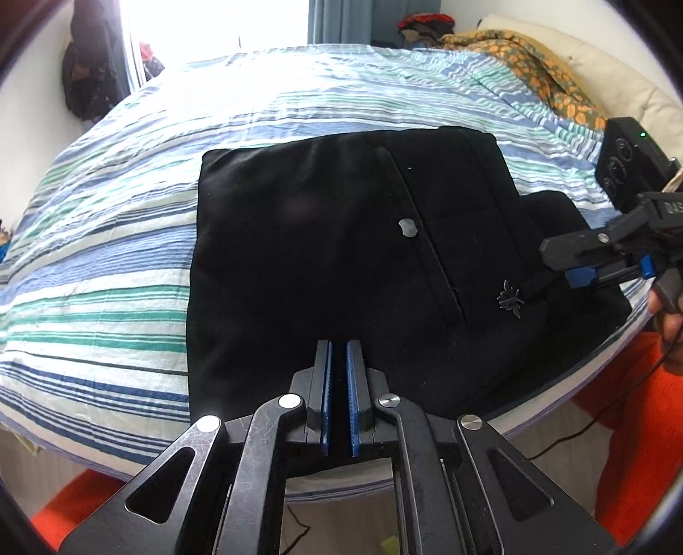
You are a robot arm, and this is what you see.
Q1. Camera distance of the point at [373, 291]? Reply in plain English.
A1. About 14.6cm from the camera.

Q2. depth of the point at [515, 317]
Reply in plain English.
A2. The point at [515, 317] sits about 15.1cm away.

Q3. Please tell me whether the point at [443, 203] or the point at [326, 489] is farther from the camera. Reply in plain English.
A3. The point at [443, 203] is more distant.

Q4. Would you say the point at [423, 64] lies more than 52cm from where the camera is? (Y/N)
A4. Y

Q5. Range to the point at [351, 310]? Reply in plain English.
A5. The camera is 14.2cm from the point at [351, 310].

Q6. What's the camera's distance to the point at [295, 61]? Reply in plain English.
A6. 74.5cm or so.

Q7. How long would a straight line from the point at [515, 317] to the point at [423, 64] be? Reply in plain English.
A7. It's about 128.4cm.

